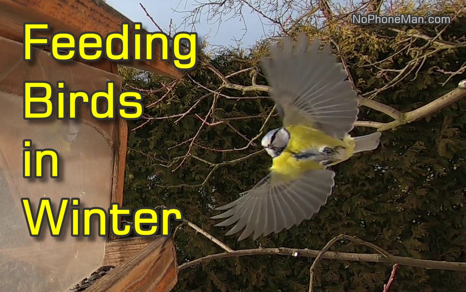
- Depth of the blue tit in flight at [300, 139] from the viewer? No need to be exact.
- 53 cm, roughly.
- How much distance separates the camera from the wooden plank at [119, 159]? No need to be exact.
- Close to 48 cm.
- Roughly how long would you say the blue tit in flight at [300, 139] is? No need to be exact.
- Around 18 cm, longest side.
